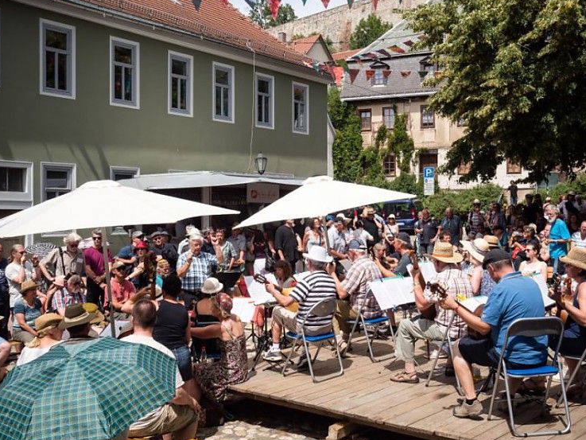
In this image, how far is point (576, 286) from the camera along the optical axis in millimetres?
6629

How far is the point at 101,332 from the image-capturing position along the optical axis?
8833 millimetres

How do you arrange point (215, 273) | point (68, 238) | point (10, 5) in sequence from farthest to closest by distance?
point (10, 5)
point (68, 238)
point (215, 273)

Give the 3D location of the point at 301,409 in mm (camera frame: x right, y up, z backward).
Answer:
(87, -1880, -7126)

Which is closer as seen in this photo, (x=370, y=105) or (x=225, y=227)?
(x=225, y=227)

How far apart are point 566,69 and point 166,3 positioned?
11876mm

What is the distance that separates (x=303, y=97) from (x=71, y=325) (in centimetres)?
2074

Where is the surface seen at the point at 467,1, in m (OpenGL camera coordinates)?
(5.25, 6.56, -21.31)

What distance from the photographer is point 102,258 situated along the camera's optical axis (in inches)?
466

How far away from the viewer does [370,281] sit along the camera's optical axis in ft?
29.5

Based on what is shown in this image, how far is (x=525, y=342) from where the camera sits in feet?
19.7

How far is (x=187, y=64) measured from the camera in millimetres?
21103

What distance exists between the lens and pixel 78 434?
12.0 feet

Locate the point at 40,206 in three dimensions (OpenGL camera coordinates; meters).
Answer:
(-2.71, 0.15, -7.75)

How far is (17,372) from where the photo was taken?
160 inches

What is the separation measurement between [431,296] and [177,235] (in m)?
12.1

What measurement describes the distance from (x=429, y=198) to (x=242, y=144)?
841 inches

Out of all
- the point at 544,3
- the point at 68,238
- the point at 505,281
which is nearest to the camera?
the point at 505,281

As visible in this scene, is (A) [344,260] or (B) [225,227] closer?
(A) [344,260]

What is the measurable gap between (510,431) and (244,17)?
74.5 ft

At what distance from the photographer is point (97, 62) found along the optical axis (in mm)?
18267

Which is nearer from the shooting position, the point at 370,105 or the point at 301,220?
the point at 301,220

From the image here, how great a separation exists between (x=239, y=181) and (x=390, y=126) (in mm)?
32593
